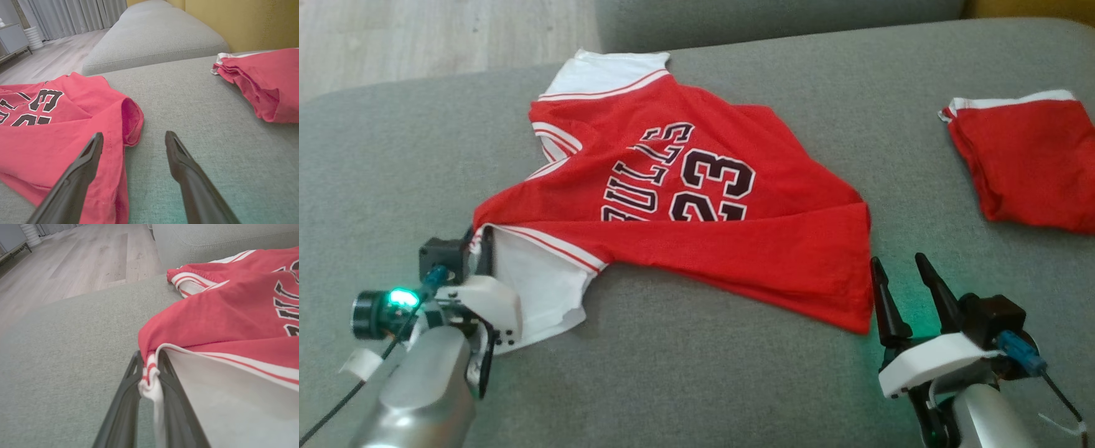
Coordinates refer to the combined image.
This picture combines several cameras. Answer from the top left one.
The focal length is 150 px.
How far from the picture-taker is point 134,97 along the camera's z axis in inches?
9.63

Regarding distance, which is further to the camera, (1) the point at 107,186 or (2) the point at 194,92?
(2) the point at 194,92

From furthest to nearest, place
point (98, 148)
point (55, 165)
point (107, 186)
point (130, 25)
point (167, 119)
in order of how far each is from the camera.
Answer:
point (130, 25)
point (167, 119)
point (55, 165)
point (107, 186)
point (98, 148)

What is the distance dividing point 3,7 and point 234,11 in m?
3.44

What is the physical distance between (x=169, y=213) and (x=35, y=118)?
218mm

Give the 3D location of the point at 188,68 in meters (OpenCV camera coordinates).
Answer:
(0.076, -0.086, 0.324)

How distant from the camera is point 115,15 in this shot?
3193 mm

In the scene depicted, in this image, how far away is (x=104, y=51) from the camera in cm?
60.2

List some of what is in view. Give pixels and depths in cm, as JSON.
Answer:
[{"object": "garment", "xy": [25, 140], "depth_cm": 17.1}]

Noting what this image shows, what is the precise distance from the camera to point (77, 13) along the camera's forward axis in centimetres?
310.9

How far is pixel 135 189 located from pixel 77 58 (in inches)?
80.25

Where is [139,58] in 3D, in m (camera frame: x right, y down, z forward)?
(-0.037, -0.191, 0.565)

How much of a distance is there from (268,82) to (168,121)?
0.11 meters

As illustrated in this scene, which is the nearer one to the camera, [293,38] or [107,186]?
[107,186]

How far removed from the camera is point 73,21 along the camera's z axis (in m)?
3.18

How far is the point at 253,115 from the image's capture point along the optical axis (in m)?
0.19

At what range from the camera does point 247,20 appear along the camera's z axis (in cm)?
51.4

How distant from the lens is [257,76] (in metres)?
0.19
